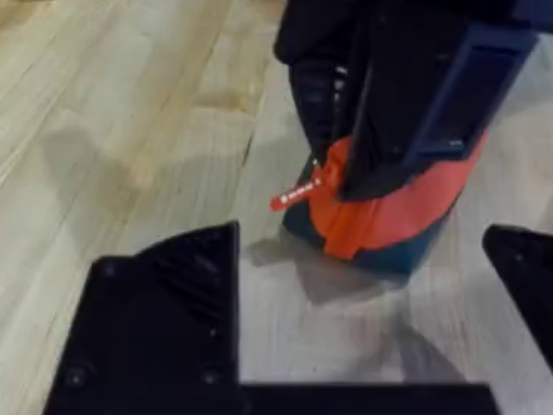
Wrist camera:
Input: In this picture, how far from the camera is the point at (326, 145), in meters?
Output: roughly 0.249 m
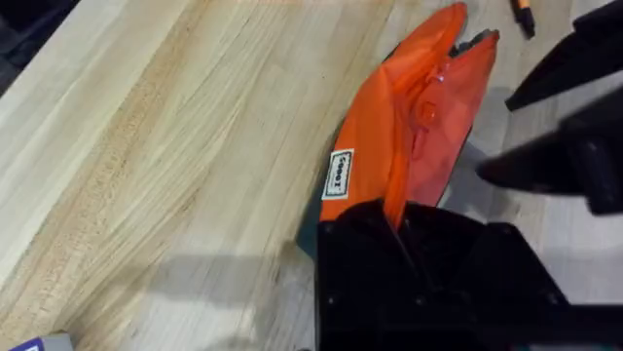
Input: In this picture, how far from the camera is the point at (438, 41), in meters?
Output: roughly 0.230 m
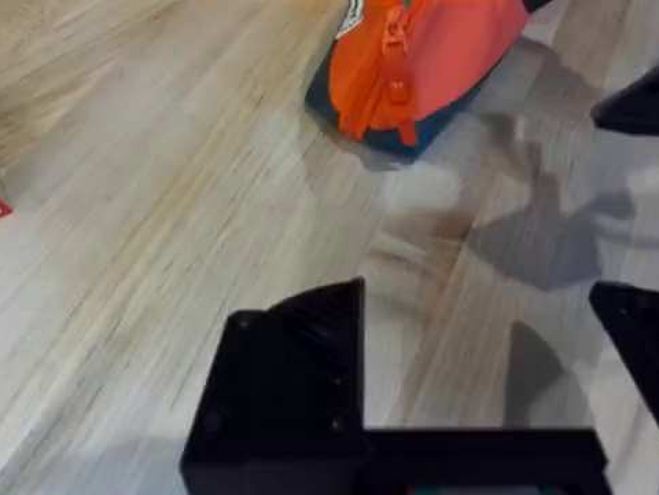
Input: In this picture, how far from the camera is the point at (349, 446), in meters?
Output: roughly 0.111 m
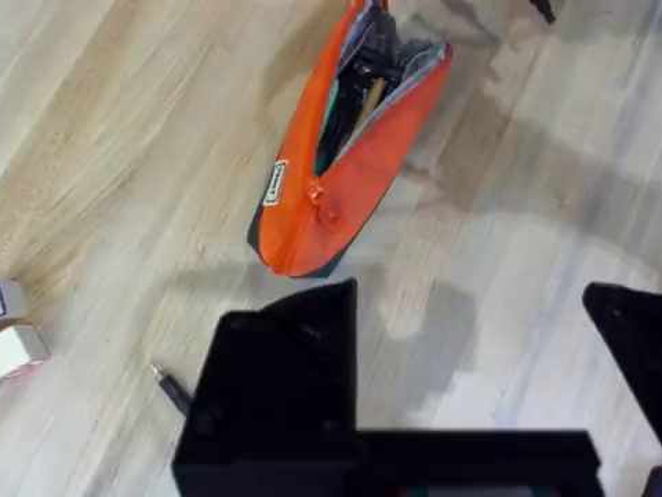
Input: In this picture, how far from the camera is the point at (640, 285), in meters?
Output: roughly 0.449 m
